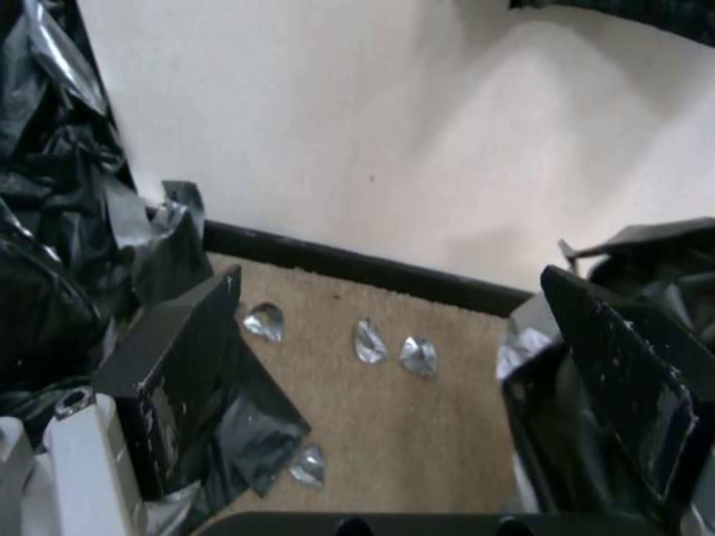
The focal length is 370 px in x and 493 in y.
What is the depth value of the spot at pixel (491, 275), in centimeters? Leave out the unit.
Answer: 59.5
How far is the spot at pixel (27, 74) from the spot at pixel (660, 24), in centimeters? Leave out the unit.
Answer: 66.8
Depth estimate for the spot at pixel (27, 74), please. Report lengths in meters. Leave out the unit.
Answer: 0.424
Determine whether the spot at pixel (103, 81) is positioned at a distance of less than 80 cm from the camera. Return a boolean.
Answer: True
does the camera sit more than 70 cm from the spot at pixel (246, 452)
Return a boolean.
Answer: False
